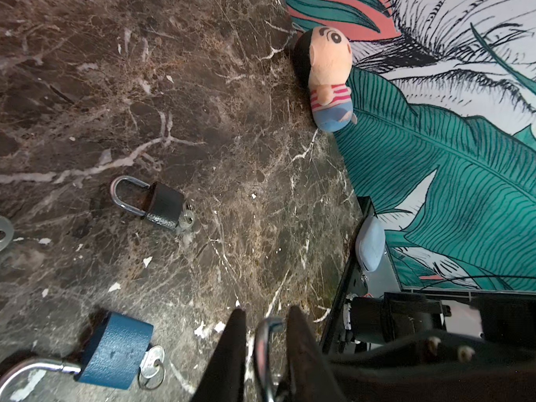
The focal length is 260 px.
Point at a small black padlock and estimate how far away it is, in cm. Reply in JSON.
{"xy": [164, 209], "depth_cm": 22.2}
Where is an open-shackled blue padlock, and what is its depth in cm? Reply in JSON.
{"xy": [119, 357], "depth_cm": 17.4}
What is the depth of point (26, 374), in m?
0.15
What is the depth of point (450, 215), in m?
0.60
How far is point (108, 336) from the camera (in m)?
0.17
